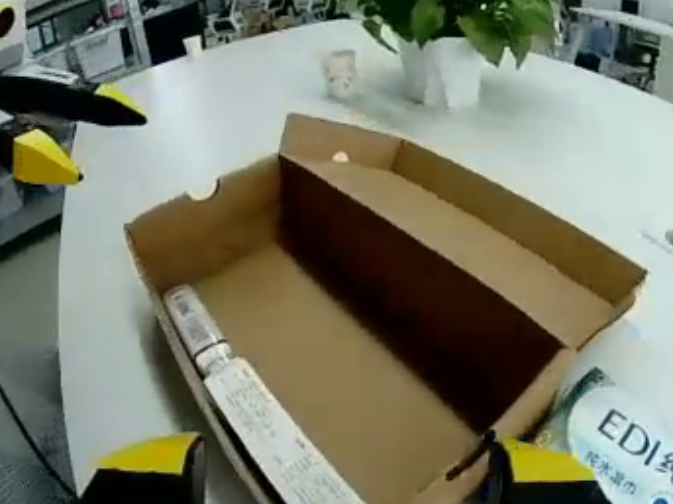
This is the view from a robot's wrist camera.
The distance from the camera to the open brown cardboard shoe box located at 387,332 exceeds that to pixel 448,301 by 0.057 metres.
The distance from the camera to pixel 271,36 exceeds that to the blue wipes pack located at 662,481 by 1.334 metres.
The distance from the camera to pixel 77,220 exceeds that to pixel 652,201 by 0.094 metres.
